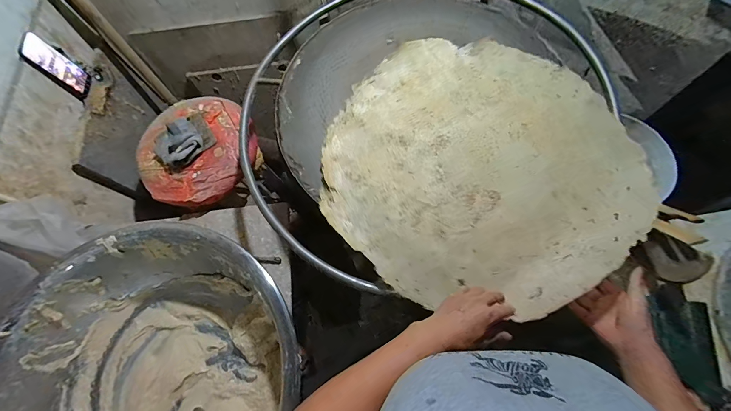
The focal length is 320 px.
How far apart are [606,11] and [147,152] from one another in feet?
4.11

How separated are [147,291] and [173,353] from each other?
0.550 ft

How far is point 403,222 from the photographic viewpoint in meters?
0.59

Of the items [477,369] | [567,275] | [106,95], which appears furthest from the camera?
[106,95]

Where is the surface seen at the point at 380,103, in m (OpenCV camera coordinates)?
(0.031, -0.218, 0.688)

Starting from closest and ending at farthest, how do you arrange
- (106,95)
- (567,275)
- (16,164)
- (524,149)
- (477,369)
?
(477,369) → (567,275) → (524,149) → (16,164) → (106,95)

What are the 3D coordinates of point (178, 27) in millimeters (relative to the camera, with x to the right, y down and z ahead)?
(-588, -562, 1011)

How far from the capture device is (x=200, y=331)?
747 millimetres

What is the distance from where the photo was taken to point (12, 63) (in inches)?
29.12

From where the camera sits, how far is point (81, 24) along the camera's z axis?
913mm

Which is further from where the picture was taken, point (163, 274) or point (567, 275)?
point (163, 274)

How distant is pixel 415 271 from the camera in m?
0.57

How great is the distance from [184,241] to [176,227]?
0.109 ft

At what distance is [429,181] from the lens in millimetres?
620

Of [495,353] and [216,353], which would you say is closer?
[495,353]

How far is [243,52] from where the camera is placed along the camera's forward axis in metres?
1.10

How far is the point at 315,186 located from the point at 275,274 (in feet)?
0.91

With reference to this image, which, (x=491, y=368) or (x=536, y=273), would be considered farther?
(x=536, y=273)

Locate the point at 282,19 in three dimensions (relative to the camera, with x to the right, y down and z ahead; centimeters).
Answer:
(-26.7, -60.0, 103.2)

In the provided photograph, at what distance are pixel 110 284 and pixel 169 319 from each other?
0.15 meters

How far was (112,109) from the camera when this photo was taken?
37.86 inches

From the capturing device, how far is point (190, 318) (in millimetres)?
760

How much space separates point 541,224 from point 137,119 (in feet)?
3.95
